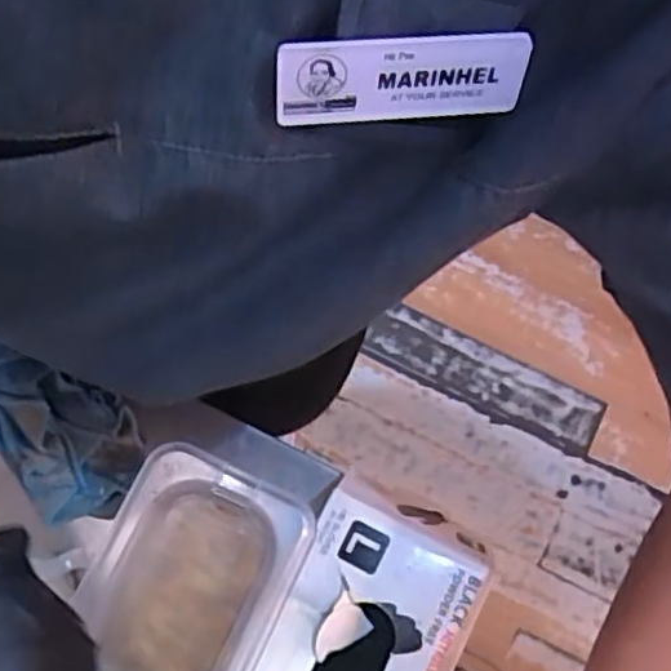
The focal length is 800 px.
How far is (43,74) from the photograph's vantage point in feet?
0.72

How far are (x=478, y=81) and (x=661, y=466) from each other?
1.20 meters

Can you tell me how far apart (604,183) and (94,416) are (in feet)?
1.25

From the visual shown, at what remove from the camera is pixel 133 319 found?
0.35 m

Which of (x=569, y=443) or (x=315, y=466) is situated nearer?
(x=315, y=466)

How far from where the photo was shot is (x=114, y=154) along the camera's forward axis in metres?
0.25

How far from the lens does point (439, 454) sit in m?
1.31

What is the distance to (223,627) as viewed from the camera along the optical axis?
48.9 cm

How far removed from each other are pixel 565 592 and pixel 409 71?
1.18 metres

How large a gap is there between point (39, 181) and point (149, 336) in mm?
116

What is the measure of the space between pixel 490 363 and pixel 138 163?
1156 mm

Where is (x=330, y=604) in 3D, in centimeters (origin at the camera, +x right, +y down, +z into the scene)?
(-0.3, 15.7, 46.5)

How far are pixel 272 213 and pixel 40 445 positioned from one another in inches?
12.99

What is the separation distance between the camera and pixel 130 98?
0.24 m

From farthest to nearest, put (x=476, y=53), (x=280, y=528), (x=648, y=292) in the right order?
1. (x=280, y=528)
2. (x=648, y=292)
3. (x=476, y=53)

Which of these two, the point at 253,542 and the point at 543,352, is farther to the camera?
the point at 543,352

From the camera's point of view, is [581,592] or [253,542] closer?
[253,542]

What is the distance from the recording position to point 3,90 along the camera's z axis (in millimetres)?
224

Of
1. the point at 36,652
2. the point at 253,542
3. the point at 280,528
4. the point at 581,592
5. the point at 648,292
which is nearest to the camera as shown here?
the point at 648,292

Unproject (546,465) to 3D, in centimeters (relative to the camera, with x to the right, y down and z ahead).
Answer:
(34.6, 21.3, 131.2)

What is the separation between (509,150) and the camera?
0.809ft

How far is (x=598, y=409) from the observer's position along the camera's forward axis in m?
1.34

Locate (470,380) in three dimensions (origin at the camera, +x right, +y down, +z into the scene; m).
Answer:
(0.228, 0.075, 1.354)
